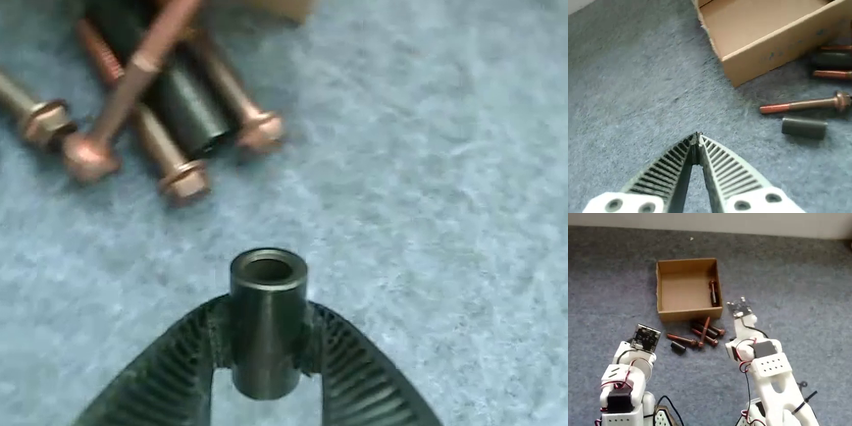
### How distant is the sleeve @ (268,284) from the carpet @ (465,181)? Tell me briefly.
10.2 centimetres

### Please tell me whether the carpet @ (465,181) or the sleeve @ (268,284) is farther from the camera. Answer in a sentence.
The carpet is further away.

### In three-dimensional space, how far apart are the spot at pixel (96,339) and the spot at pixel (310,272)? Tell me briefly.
Straight line: 8.2 centimetres.

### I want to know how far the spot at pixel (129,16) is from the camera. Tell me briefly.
Around 15.5 centimetres.

